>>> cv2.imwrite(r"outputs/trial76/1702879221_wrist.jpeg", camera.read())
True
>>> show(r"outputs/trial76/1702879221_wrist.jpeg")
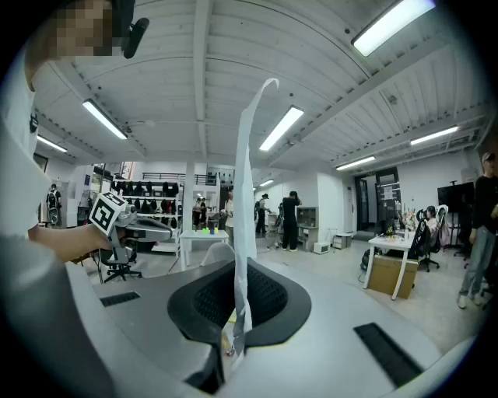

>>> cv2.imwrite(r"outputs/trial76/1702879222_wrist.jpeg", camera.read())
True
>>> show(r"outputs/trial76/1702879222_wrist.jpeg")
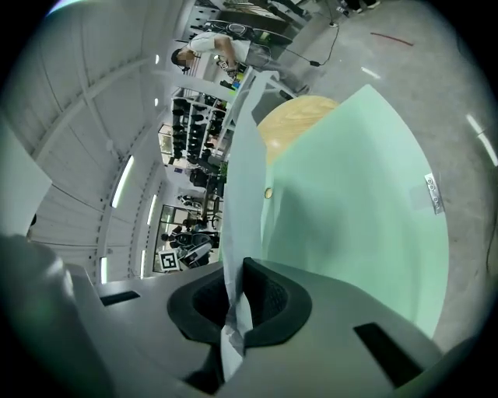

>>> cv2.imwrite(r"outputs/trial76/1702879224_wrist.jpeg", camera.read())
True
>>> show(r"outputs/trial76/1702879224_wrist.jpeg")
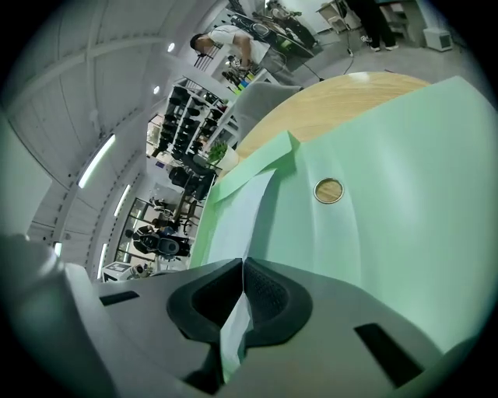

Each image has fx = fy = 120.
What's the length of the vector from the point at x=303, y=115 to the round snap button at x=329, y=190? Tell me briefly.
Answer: Estimated: 0.18 m.
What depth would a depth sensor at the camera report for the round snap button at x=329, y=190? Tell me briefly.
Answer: 0.10 m.
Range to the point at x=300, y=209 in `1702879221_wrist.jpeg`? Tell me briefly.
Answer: Maybe 4.00 m.
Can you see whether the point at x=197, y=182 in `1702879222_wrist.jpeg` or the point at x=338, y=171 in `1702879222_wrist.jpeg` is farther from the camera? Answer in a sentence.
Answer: I think the point at x=197, y=182 in `1702879222_wrist.jpeg`.
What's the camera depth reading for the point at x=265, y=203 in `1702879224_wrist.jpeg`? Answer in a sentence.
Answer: I'd estimate 0.16 m.
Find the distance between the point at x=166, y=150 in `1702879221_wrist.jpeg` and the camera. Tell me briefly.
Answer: Around 3.02 m.
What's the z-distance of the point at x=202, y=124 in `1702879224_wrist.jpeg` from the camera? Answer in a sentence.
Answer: I'd say 2.20 m.
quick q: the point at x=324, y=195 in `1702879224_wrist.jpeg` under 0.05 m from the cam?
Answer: no
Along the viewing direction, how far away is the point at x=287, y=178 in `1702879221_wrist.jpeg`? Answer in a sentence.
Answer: Its depth is about 4.84 m.
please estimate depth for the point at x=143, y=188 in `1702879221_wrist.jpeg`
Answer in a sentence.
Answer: It's 2.43 m away.
